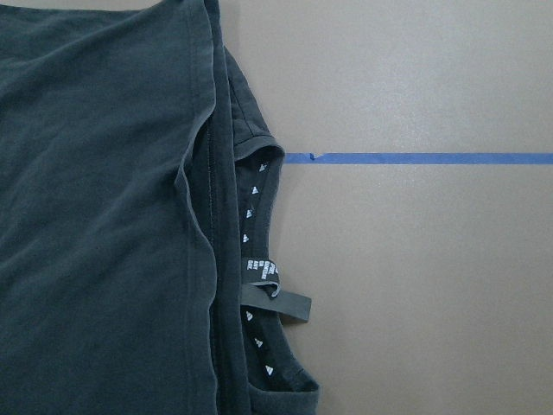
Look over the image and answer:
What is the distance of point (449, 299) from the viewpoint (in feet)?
0.918

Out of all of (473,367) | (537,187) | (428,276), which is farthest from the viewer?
(537,187)

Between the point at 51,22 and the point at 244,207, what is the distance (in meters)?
0.276

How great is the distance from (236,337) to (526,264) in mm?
212

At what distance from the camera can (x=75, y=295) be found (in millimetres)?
288

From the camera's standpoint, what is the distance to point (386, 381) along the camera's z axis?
26.2 cm

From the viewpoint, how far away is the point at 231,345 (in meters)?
0.264

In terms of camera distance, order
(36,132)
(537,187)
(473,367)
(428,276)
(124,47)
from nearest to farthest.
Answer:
(473,367), (428,276), (537,187), (36,132), (124,47)

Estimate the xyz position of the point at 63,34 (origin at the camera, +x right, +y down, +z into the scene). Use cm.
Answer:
(-20.6, -16.6, 38.4)

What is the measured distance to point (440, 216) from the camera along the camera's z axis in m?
0.304

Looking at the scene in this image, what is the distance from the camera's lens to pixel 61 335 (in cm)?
27.9

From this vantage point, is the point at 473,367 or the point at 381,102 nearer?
the point at 473,367

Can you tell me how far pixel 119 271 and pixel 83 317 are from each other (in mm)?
40

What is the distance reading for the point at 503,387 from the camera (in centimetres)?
25.7

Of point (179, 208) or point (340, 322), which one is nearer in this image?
point (340, 322)

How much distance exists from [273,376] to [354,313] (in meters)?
0.070

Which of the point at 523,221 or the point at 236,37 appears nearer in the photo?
the point at 523,221

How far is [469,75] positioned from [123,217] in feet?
1.041

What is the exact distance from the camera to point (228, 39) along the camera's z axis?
1.286 ft

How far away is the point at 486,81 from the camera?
0.349m

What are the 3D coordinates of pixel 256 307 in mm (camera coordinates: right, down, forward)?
(-15, 69, 273)

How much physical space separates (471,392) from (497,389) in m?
0.017

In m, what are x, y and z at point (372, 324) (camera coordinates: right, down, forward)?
(0.066, 0.082, 0.277)
